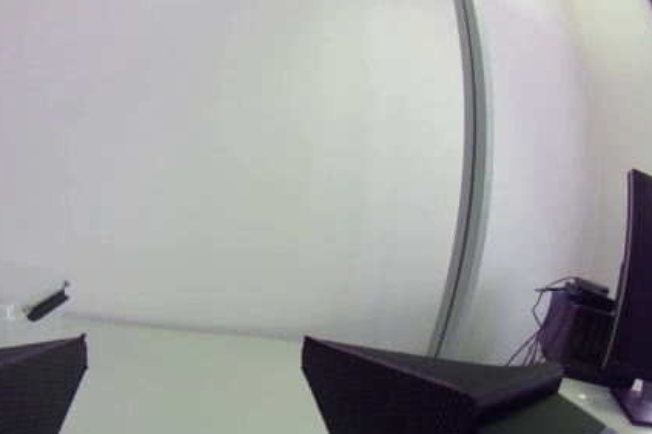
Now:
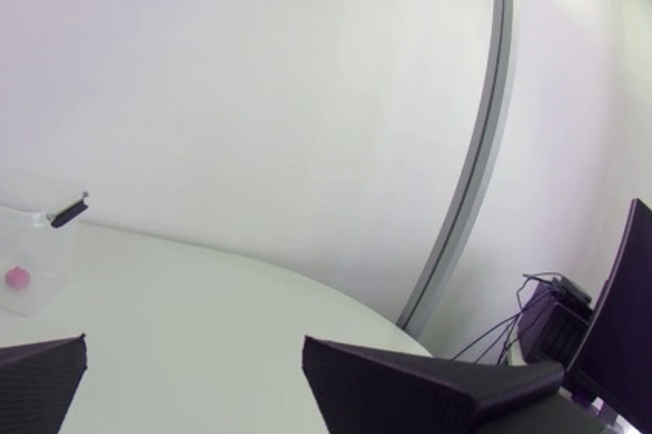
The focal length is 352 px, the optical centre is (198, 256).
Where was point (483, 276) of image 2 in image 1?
[497, 300]
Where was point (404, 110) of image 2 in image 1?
[390, 148]
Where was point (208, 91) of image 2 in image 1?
[188, 162]
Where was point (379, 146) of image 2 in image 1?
[372, 191]
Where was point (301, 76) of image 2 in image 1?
[280, 131]
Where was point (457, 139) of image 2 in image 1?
[446, 166]
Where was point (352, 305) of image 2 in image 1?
hidden
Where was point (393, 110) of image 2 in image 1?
[379, 150]
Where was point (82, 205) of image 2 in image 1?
[63, 296]
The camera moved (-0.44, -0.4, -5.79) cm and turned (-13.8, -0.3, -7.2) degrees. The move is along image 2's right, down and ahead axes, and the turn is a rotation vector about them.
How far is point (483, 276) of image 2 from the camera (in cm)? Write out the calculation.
In image 1: (497, 300)
Lens distortion: too large to triangulate
Estimated depth ≈ 93.2 cm
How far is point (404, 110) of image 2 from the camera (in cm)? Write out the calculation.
In image 1: (390, 148)
Lens distortion: too large to triangulate
Estimated depth ≈ 71.4 cm
